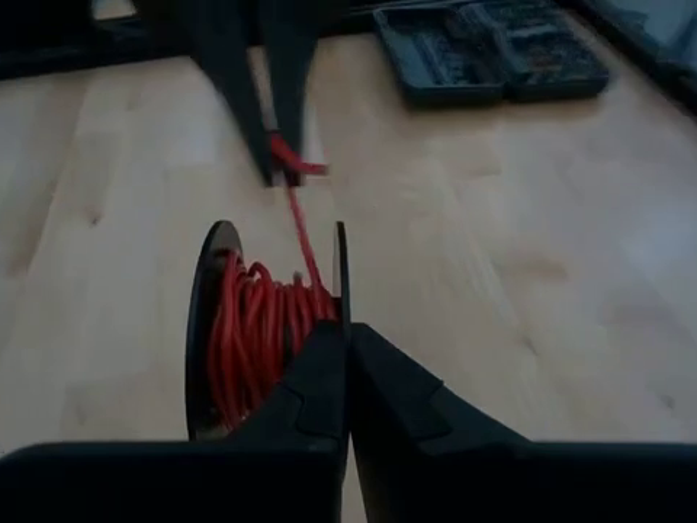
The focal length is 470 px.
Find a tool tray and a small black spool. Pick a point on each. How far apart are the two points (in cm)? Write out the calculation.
Tool tray: at (477, 51), depth ≈ 43.1 cm
Small black spool: at (222, 240), depth ≈ 12.8 cm
Offset in the image plane ≈ 26.5 cm
Depth offset = 43.1 − 12.8 = 30.3 cm
Total distance = √(offset in the image plane² + depth offset²) = √(26.5² + 30.3²) = 40.3 cm
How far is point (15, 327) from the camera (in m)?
0.290
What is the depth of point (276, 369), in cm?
10.9
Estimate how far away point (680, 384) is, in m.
0.240
